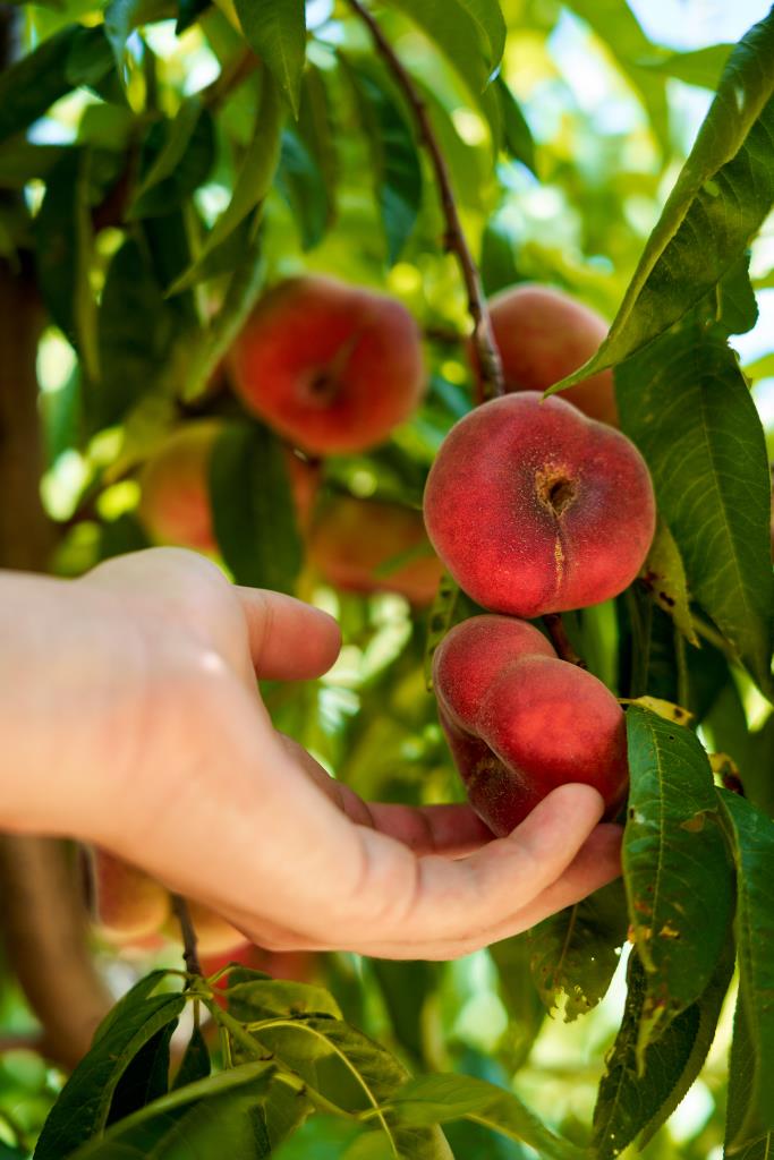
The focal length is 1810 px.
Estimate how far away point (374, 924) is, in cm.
45.2
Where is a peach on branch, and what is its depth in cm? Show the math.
Position in the image: (538, 508)
Opposite edges: (436, 458), (645, 556)
Apparent size = sqrt((645 - 436)^2 + (556 - 458)^2) = 231 px
Actual size ≈ 6.8 cm
Distance from the camera = focal length * actual size / apparent size = 1810 * 6.8 / 231 = 53.3 cm
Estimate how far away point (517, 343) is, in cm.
67.2
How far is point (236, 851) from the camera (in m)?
0.433
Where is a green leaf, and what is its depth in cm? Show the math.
Position in the image: (672, 869)
Opposite edges: (640, 1057), (662, 719)
Apparent size = sqrt((662 - 640)^2 + (1057 - 719)^2) = 339 px
Actual size ≈ 8.7 cm
Distance from the camera = focal length * actual size / apparent size = 1810 * 8.7 / 339 = 46.5 cm
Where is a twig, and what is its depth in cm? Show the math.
Position in the image: (187, 935)
Opposite edges: (178, 895), (196, 973)
Apparent size = sqrt((196 - 178)^2 + (973 - 895)^2) = 80 px
Actual size ≈ 2.6 cm
Distance from the camera = focal length * actual size / apparent size = 1810 * 2.6 / 80 = 58.8 cm
